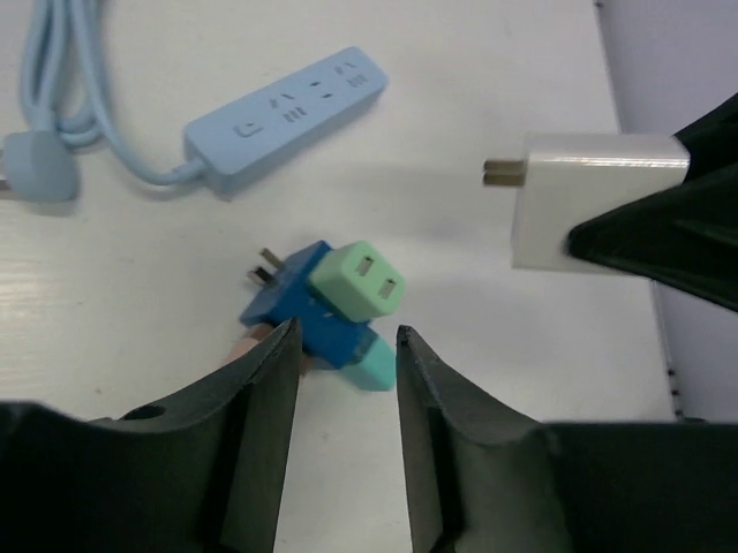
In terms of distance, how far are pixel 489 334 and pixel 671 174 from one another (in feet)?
0.96

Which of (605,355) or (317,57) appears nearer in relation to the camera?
(317,57)

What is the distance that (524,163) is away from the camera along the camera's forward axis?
0.578 ft

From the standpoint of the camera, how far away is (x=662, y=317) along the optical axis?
68.8 cm

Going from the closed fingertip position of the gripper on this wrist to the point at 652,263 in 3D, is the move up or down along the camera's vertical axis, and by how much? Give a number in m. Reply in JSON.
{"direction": "up", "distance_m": 0.024}

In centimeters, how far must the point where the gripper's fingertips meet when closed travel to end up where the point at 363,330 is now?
13.6

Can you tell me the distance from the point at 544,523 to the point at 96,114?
0.945 ft

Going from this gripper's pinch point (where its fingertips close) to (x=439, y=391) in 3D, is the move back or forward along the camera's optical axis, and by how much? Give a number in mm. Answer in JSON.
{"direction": "back", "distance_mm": 59}

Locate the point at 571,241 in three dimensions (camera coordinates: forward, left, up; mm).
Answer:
(180, -82, 15)

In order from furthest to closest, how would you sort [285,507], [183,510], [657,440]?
[285,507] → [183,510] → [657,440]

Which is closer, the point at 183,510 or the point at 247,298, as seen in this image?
the point at 183,510

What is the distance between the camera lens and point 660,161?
0.16 meters

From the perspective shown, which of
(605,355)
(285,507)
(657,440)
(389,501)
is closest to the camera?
(657,440)

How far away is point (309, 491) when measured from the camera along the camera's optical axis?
309mm

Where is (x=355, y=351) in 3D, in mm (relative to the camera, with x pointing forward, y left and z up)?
(293, 7, -47)

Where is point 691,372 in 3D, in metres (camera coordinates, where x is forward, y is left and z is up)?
(0.676, -0.491, -0.141)

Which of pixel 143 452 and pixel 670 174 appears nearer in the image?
pixel 143 452

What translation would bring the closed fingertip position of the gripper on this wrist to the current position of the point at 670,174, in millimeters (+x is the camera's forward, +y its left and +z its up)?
(10, -114, 55)

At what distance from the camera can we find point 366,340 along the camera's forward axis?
0.971ft

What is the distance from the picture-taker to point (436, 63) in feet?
1.50

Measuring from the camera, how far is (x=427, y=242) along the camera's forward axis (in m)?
0.41

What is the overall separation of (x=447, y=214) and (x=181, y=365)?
10.68 inches

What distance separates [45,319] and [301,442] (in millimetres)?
173

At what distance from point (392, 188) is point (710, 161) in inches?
9.76

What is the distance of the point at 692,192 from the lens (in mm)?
156

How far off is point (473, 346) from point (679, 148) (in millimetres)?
280

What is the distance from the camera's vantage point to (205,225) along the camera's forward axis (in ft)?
0.98
